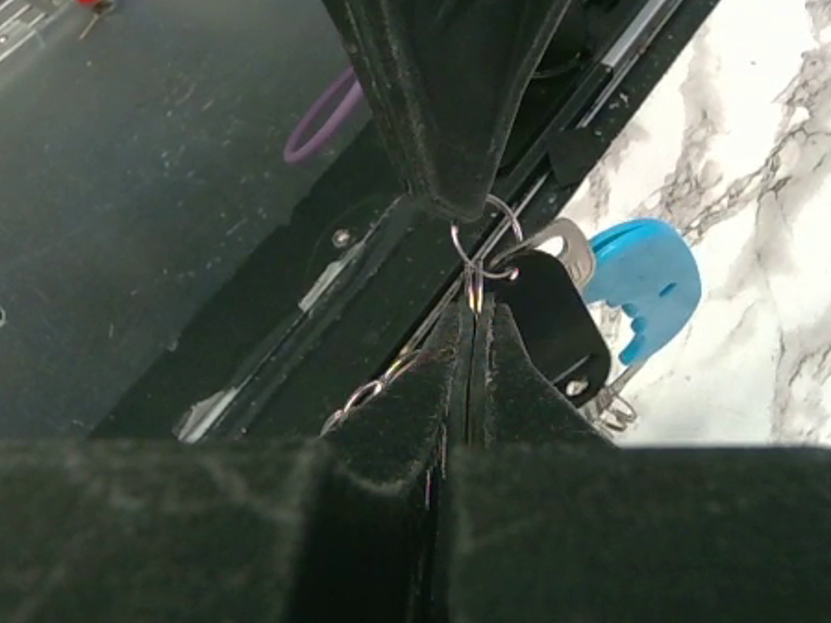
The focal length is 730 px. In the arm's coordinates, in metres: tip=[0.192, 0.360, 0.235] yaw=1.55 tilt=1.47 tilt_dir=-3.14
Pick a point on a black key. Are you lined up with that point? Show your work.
Black key: at (561, 335)
Spot straight below the gripper: (585, 537)
Offset right in the picture ~ 0.015 m (measured in the arm's xy plane; from this camera angle, the point appears left of the landing spot)
Offset up in the picture ~ 0.004 m
Picture right, in the arm's axes = (cos(yaw), sin(yaw)) = (cos(1.55), sin(1.55)) = (0.021, 1.000)
Picture up, in the arm's axes = (-sin(yaw), cos(yaw)) = (-1.000, 0.021)
Move = offset right * picture right + offset up * picture up = 0.015 * (0.021, 1.000) + 0.004 * (-1.000, 0.021) = (-0.004, 0.015) m
Goal = tip + move = (0.192, 0.360) + (-0.004, 0.015) = (0.188, 0.375) m
Length of the move = sqrt((-0.004)**2 + 0.015**2) = 0.016 m
Lined up (within 0.02 m)? 0.016 < 0.02, so yes
